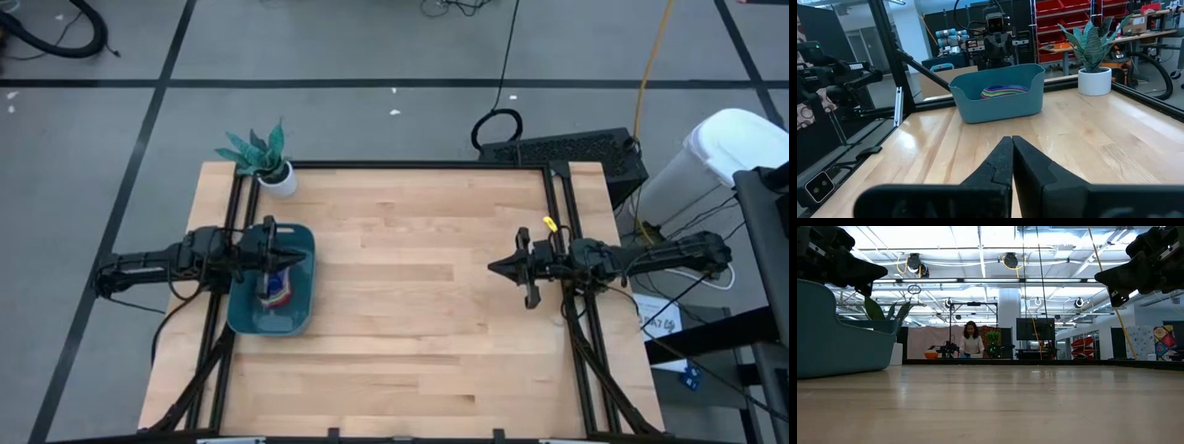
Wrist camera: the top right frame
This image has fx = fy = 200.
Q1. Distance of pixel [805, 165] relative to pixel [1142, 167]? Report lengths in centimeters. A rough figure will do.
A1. 302 cm.

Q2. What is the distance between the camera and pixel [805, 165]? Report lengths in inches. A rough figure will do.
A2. 86 in.

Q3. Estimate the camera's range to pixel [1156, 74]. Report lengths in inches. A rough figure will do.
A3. 112 in.

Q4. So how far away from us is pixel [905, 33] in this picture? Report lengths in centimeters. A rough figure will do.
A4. 398 cm.

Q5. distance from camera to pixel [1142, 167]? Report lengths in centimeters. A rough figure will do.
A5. 31 cm.

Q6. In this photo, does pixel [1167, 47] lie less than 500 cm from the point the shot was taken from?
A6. Yes.

